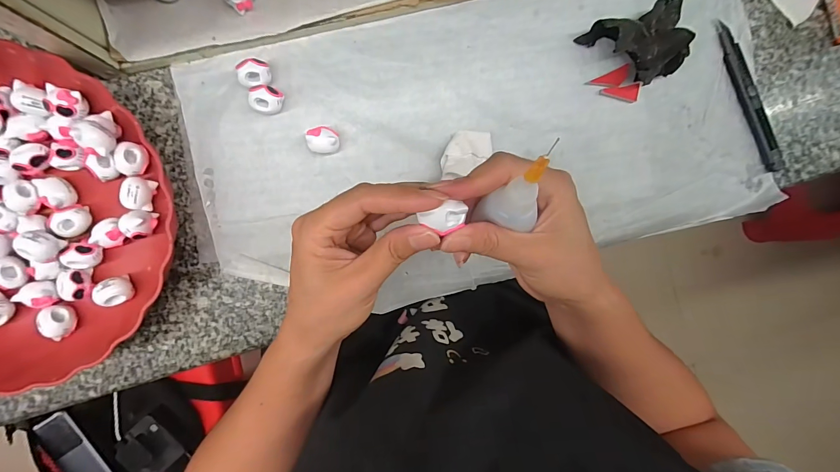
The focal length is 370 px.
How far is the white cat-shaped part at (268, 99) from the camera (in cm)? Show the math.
Edges: (247, 99), (284, 99)
Real size ≈ 3.0 cm
Size in the image = 284 - 247 = 37 px
Distance = focal length · real size / size in the image = 370 · 3.0 / 37 = 30.0 cm
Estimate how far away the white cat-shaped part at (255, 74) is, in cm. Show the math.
Edges: (236, 72), (271, 72)
Real size ≈ 2.8 cm
Size in the image = 271 - 236 = 35 px
Distance = focal length · real size / size in the image = 370 · 2.8 / 35 = 29.6 cm
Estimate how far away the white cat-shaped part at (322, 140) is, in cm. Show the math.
Edges: (305, 140), (339, 140)
Real size ≈ 2.8 cm
Size in the image = 339 - 305 = 34 px
Distance = focal length · real size / size in the image = 370 · 2.8 / 34 = 30.5 cm
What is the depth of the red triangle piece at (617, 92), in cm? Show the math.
Edges: (599, 93), (640, 86)
Real size ≈ 3.7 cm
Size in the image = √((640 - 599)² + (93 - 86)²) = 42 px
Distance = focal length · real size / size in the image = 370 · 3.7 / 42 = 32.6 cm
